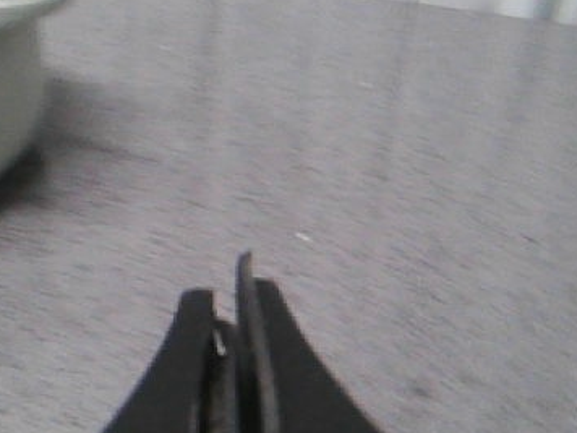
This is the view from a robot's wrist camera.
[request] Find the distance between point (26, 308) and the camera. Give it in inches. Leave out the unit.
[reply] 14.1
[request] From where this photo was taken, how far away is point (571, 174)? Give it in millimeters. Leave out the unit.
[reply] 505
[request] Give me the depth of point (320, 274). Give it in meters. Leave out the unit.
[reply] 0.400
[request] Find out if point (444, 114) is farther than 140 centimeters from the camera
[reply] No.
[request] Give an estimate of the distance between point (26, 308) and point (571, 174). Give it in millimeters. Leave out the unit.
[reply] 331
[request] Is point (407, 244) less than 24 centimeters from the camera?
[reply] No.
